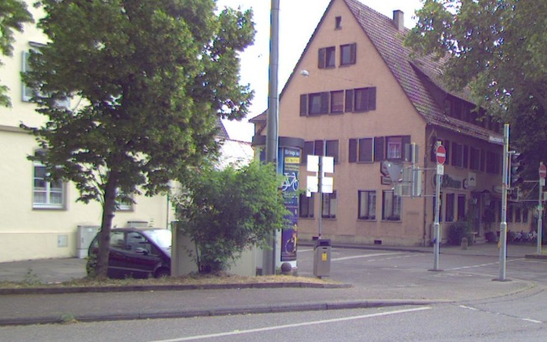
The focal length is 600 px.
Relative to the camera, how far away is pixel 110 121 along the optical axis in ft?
36.5

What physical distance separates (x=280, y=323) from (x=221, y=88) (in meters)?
5.14

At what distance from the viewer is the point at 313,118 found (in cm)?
3673

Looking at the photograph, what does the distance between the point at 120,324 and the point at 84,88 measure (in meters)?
4.29

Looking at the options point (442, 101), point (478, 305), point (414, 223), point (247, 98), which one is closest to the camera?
point (478, 305)

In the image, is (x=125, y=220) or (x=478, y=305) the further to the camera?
(x=125, y=220)

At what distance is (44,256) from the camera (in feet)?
75.1

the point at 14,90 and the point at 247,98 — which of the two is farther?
the point at 14,90

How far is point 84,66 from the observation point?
11202 millimetres

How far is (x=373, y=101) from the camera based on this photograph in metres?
33.9

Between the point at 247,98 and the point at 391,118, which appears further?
the point at 391,118

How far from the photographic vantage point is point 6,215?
74.6 feet

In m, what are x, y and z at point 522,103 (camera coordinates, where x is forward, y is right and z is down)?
(35.88, 15.48, -4.11)

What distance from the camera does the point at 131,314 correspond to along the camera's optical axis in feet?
28.5

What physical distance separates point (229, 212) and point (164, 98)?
2.95m

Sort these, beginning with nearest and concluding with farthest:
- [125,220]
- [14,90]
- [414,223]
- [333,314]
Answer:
[333,314]
[14,90]
[125,220]
[414,223]

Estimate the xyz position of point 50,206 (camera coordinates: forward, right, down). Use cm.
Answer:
(2375, -821, 135)

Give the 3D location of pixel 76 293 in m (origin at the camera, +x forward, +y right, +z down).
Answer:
(9.81, -3.05, 1.86)

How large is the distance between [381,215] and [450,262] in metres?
12.7

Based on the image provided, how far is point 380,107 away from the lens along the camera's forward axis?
110 feet

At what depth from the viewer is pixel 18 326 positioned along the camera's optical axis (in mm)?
7886

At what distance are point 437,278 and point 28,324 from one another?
405 inches

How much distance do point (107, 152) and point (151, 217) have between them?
14.7 metres
